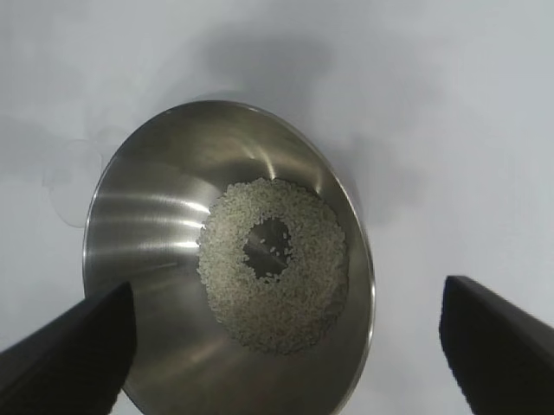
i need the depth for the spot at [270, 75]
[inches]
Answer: 13.0 in
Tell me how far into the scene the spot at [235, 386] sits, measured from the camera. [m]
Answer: 0.278 m
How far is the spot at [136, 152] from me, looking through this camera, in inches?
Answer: 11.0 in
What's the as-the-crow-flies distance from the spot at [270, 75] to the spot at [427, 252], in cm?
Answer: 16.9 cm
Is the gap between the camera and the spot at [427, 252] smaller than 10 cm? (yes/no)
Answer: no
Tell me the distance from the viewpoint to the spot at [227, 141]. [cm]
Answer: 29.1 cm
